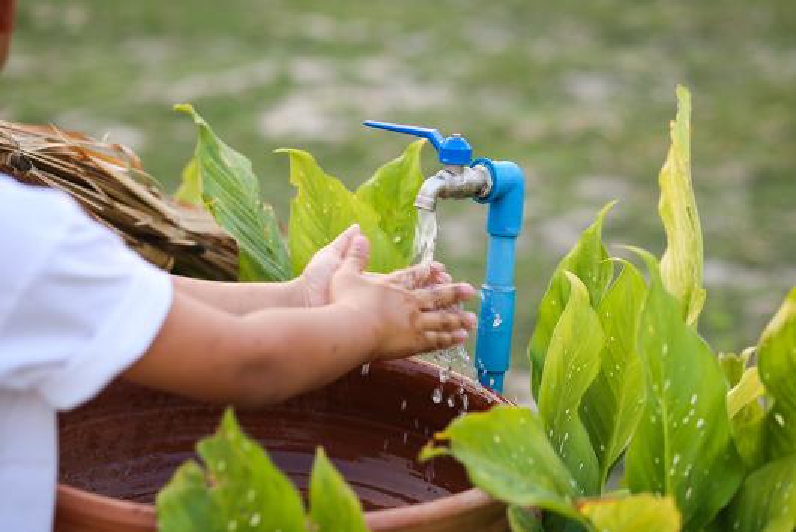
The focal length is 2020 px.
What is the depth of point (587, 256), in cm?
192.1
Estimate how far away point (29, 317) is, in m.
1.484
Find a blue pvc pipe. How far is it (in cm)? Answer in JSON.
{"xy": [500, 274], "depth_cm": 187.4}
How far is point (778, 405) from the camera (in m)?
1.682
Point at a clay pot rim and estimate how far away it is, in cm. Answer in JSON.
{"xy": [373, 516], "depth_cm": 154.3}
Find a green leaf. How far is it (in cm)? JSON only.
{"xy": [682, 218], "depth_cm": 187.0}
